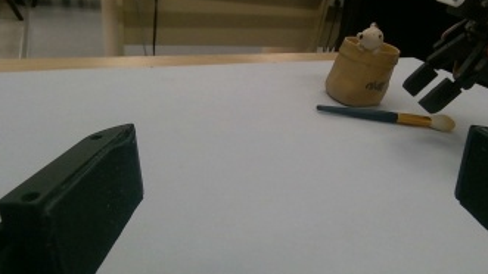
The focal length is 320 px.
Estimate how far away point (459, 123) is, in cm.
44.2
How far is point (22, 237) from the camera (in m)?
0.057
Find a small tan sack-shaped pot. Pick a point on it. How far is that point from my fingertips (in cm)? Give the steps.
Where the fingertips would meet: at (293, 136), depth ≈ 11.2 cm
Small tan sack-shaped pot: at (360, 75), depth ≈ 40.6 cm
Ahead = object depth - fingertip depth = 40.6 - 11.2 = 29.4 cm
Right of the fingertips ≈ 11.1 cm
Down from the fingertips ≈ -7.2 cm
Distance = sqrt(ahead^2 + right^2 + down^2) = sqrt(29.4^2 + 11.1^2 + (-7.2)^2) = 32.2 cm
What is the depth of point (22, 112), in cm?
28.2
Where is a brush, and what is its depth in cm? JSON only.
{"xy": [440, 121], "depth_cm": 40.4}
